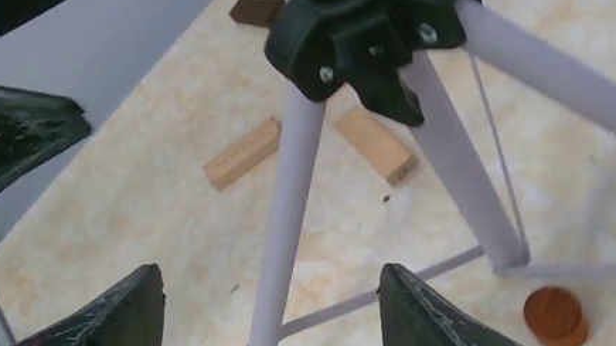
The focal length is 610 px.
Prompt: How far ahead along the tool axis is the small brown wooden disc @ (555, 319) from the TCP (cm)? Number only.
Response: 7.3

Prompt: The tripod leg @ (306, 114) — how far ahead of the fingertips along the approach axis (cm)? Number only.
Response: 6.2

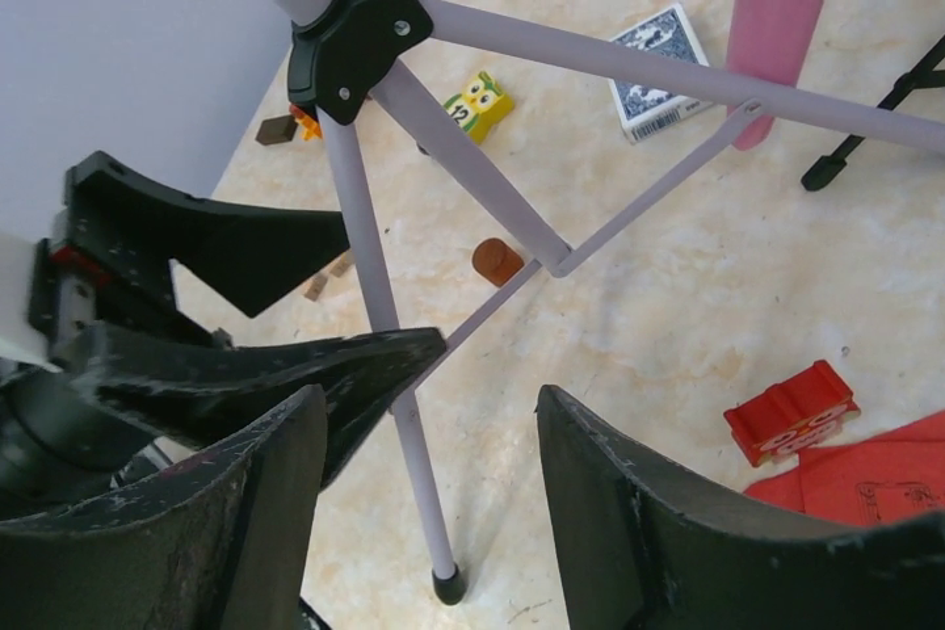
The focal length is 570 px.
Prompt: How far ahead along the tool axis is the small red toy @ (796, 414) from the TCP (cm)? Number only.
Response: 4.3

Prompt: The tripod leg @ (343, 150) — how far ahead of the fingertips along the approach axis (cm)? Number only.
Response: 11.1

